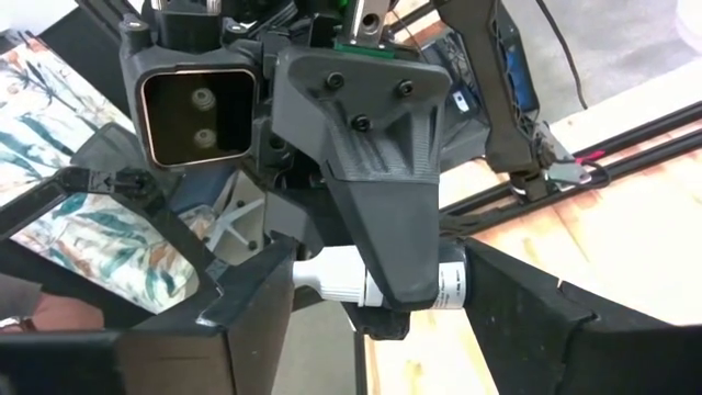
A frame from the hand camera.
- further back: the spot at pixel <636, 319> or the spot at pixel <487, 51>: spot at pixel <487, 51>
- distance camera to the spot at pixel <223, 128> (cm): 15
- front-most of the spot at pixel <599, 190>, the spot at pixel <667, 59>: spot at pixel <599, 190>
- the spot at pixel <331, 376> camera range (cm): 154
- the spot at pixel <308, 85> depth (from camera) (cm): 11
- the spot at pixel <599, 190> to the spot at pixel <331, 376> straight line (cm): 135
- the spot at pixel <223, 128> to the spot at pixel <636, 319> dist (cm): 14
